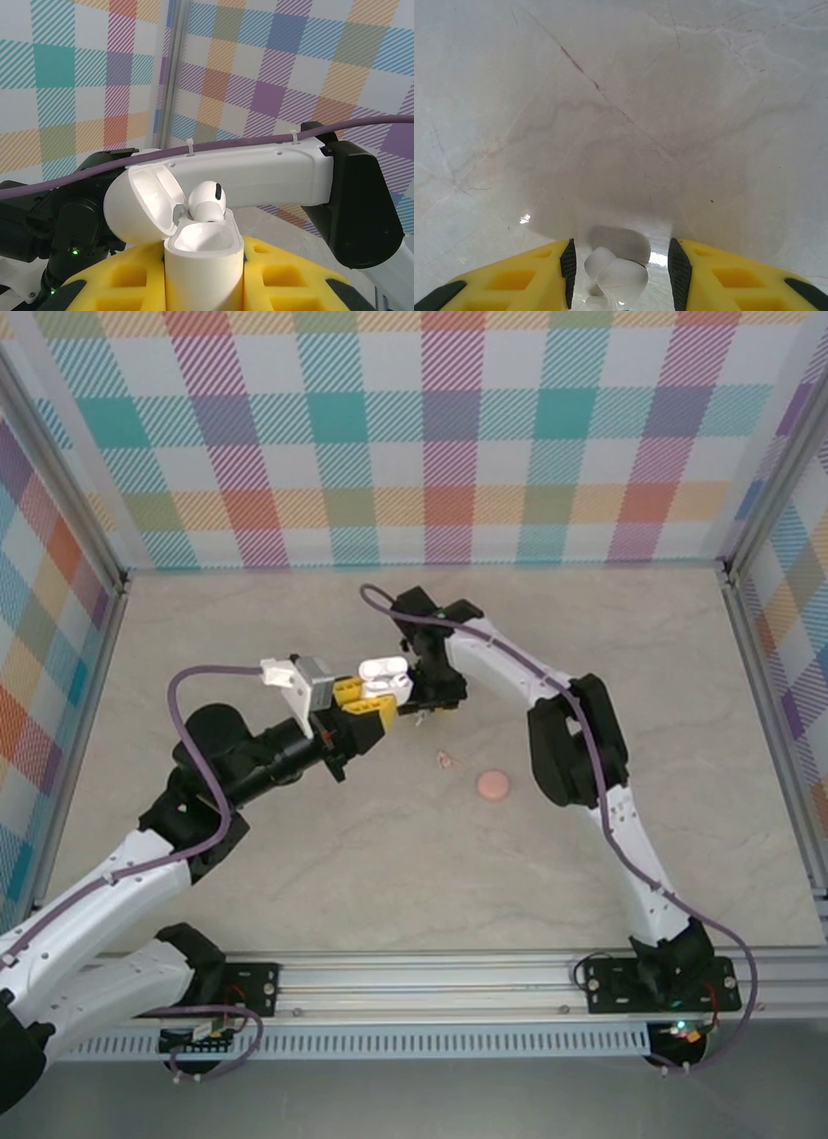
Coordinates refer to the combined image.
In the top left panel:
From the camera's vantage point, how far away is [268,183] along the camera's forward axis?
220mm

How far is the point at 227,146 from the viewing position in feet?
0.777

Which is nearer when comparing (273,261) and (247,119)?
(273,261)

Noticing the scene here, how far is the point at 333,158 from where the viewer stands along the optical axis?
0.685 feet

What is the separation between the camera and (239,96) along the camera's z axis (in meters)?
0.776

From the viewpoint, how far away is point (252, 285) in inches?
2.47

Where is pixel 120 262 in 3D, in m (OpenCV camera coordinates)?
(-0.024, 0.031, 0.073)

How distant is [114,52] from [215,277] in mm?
706

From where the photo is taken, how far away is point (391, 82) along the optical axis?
22.59 inches

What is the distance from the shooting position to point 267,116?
74.5 centimetres

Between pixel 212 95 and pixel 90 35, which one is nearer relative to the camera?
pixel 90 35

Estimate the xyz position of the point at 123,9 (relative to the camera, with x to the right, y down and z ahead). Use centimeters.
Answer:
(-20.2, -36.8, 63.4)

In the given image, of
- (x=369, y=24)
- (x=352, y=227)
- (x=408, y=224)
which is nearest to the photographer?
(x=352, y=227)

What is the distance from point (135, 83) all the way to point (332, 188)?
675 millimetres

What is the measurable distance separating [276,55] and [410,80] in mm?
310

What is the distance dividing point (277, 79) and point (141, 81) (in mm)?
405

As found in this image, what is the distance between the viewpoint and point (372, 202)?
0.677 feet
